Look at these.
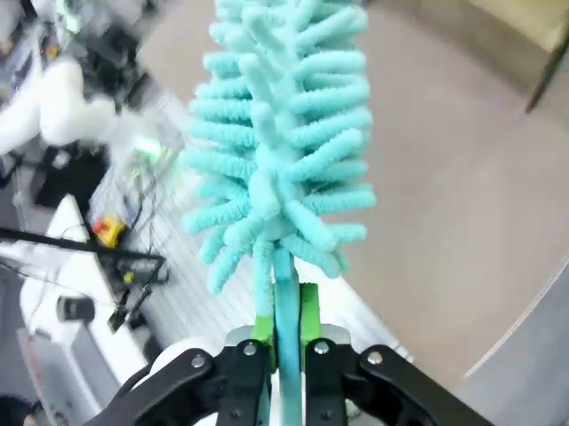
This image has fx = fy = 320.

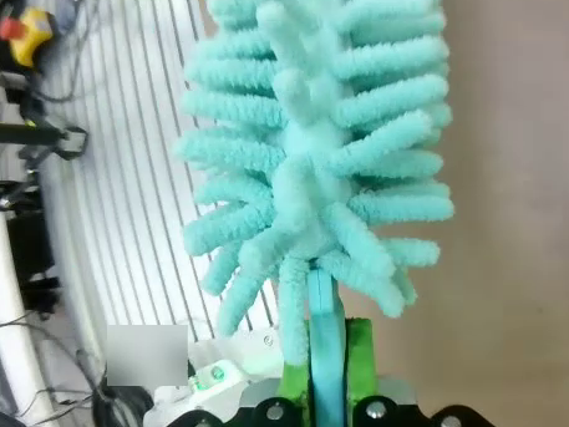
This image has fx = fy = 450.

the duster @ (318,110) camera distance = 105 millimeters
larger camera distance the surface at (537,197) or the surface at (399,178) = The surface at (537,197)
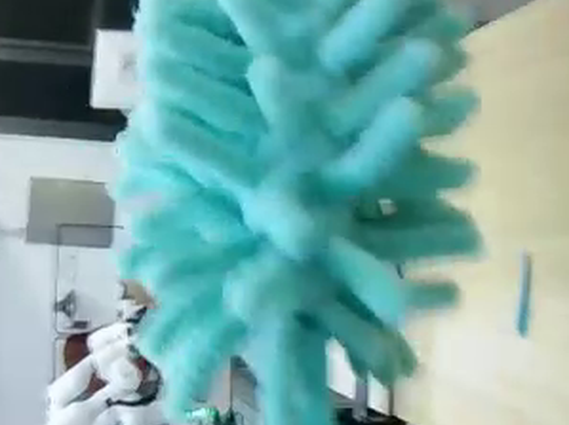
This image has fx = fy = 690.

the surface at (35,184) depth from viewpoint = 6153 millimeters
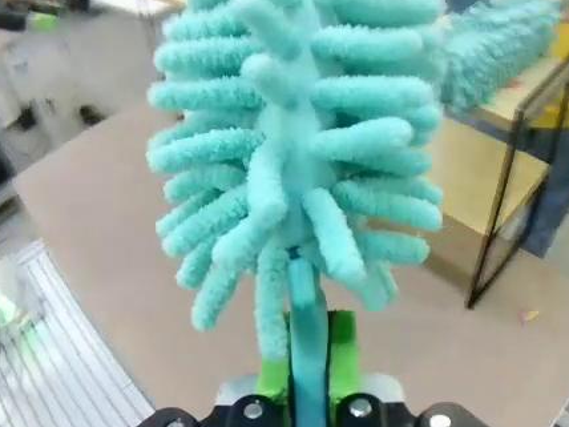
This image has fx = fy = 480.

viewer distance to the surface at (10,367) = 872 millimeters
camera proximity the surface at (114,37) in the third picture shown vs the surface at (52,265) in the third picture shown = The surface at (114,37) in the third picture shown
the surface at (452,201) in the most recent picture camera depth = 635 millimeters
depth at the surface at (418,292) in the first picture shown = 458 millimeters
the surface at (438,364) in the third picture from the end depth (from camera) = 269 millimeters
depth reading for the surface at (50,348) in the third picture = 6140 millimeters
